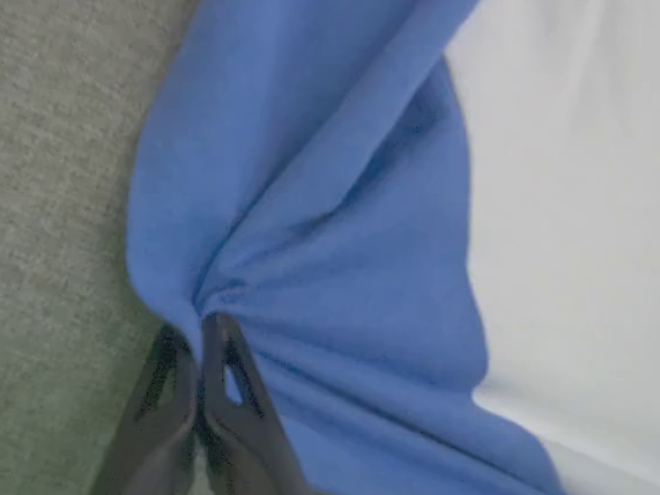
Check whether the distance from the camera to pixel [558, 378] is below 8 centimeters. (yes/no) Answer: no
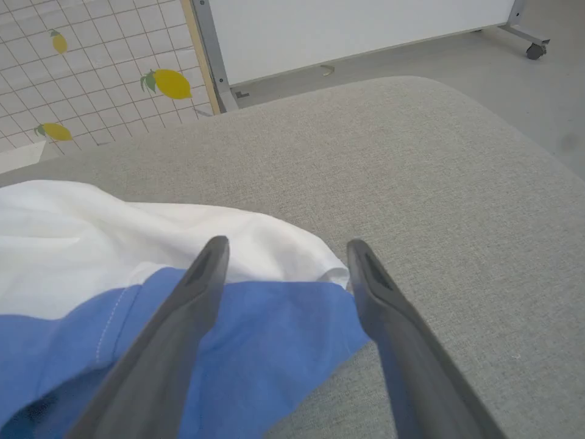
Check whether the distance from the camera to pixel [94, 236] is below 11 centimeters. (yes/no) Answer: no
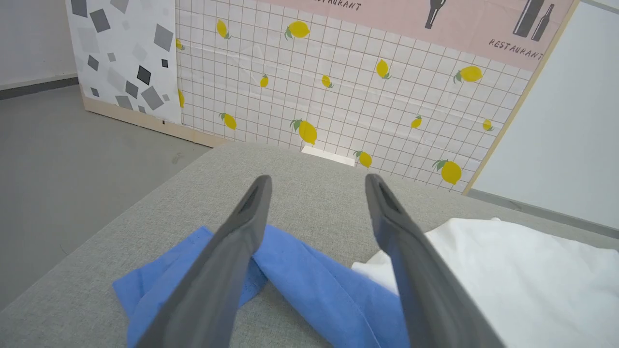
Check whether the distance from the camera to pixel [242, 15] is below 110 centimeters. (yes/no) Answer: yes
